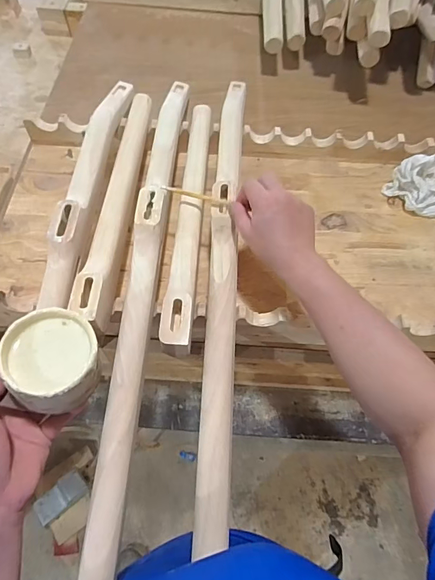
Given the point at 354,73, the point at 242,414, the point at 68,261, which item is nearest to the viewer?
the point at 68,261

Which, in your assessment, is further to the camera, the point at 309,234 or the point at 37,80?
the point at 37,80

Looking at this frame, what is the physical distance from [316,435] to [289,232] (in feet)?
1.255

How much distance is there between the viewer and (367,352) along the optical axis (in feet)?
1.272

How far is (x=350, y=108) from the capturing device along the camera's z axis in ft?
2.597

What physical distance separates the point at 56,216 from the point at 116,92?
12.86 inches

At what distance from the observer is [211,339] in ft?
1.481

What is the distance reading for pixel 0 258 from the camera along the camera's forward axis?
1.901 ft

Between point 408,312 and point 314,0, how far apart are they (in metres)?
0.684

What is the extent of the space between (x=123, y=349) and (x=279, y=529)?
41.95 inches

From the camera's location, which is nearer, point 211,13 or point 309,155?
point 309,155

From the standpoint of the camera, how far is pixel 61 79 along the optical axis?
822 millimetres

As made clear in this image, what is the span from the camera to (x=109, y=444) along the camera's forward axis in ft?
1.313

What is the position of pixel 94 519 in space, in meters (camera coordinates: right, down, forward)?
(-0.112, 0.209, 0.370)

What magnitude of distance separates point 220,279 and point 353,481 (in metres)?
1.107

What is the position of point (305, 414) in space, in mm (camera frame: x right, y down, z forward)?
(146, 205, 671)

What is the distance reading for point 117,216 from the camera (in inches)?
20.77

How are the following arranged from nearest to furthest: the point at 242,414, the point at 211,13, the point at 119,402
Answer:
1. the point at 119,402
2. the point at 242,414
3. the point at 211,13

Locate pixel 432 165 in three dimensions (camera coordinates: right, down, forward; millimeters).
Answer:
(333, -192, 628)

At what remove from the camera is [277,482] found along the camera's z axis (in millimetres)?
1277

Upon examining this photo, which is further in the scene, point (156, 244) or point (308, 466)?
point (308, 466)

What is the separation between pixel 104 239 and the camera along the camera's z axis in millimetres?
503

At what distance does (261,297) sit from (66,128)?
42.5 centimetres
